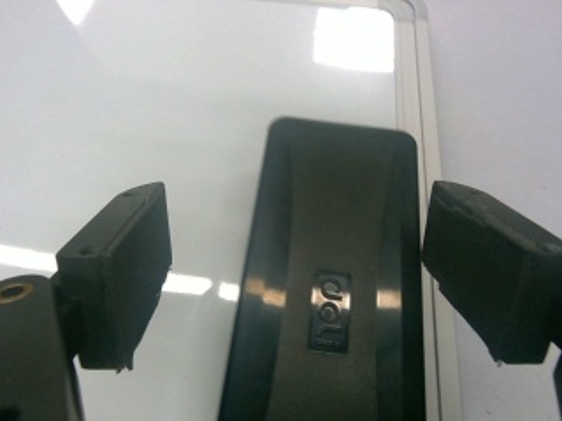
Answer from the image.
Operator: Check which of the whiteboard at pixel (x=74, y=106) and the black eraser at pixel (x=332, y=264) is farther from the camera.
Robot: the whiteboard
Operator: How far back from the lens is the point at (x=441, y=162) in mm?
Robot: 174 mm
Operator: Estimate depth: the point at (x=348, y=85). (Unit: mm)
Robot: 183 mm
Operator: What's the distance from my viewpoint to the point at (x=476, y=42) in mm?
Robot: 211 mm
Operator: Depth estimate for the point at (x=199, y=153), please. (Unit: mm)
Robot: 166 mm
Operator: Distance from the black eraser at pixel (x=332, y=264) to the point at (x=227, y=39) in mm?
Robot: 140 mm
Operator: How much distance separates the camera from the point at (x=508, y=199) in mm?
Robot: 166 mm
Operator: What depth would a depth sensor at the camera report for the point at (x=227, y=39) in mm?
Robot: 194 mm
